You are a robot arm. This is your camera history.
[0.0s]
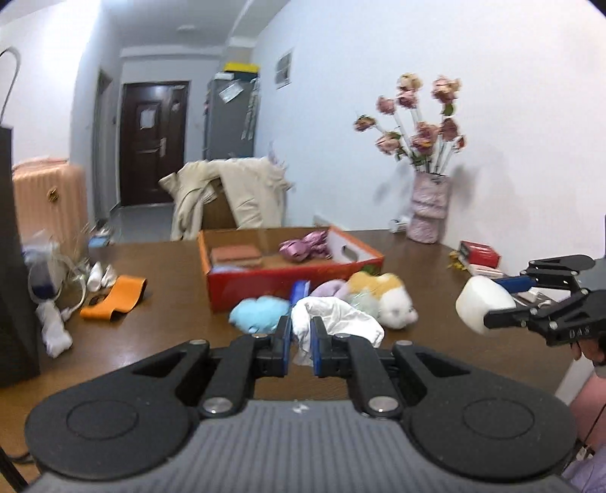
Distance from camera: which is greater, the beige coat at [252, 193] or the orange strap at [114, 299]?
Between the beige coat at [252, 193] and the orange strap at [114, 299], the one lying at greater depth is the beige coat.
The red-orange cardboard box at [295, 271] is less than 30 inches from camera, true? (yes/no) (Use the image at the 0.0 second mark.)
yes
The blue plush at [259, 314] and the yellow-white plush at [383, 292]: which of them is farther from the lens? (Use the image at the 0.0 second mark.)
Of the blue plush at [259, 314] and the yellow-white plush at [383, 292], the one farther from the camera is the yellow-white plush.
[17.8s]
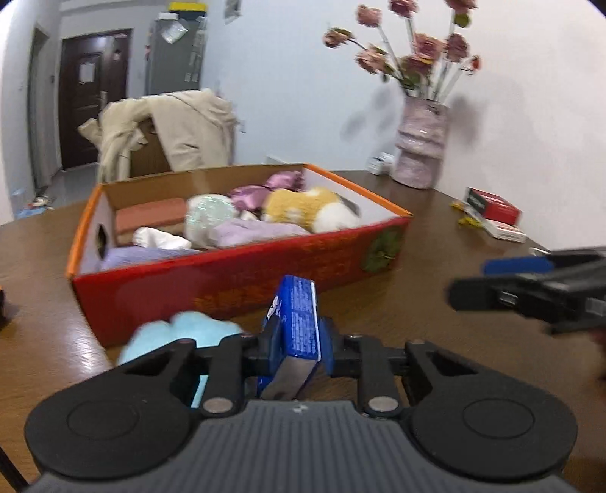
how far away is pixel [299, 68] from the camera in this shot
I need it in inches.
Looking through the camera, pixel [299, 68] is about 44.5 inches away.
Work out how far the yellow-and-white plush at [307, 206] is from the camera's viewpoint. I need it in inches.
Measured from the camera, the yellow-and-white plush at [307, 206] is 14.0 inches away.
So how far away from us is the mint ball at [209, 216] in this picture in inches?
From the lens, the mint ball at [209, 216] is about 11.4 inches away.
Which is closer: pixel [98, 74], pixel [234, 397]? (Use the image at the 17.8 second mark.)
From the camera's viewpoint, the closer of pixel [98, 74] and pixel [234, 397] is pixel [234, 397].
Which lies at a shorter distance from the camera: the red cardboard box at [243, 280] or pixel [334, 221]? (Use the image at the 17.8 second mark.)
Between the red cardboard box at [243, 280] and pixel [334, 221], the one closer to the camera is the red cardboard box at [243, 280].
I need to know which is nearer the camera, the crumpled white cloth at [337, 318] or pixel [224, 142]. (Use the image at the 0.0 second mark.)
Of pixel [224, 142] and the crumpled white cloth at [337, 318], the one nearer the lens is the crumpled white cloth at [337, 318].
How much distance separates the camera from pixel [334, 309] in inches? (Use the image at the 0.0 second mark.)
The distance between the lens and pixel [334, 309] is 6.4 inches.
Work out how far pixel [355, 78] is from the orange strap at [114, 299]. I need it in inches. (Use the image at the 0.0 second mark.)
distance from pixel [355, 78] to the orange strap at [114, 299] is roughly 58.6 inches
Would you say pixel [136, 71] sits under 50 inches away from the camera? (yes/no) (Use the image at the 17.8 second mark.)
no
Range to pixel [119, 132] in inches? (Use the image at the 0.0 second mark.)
Seen from the camera, pixel [119, 132] lies at a depth of 143.2 inches.
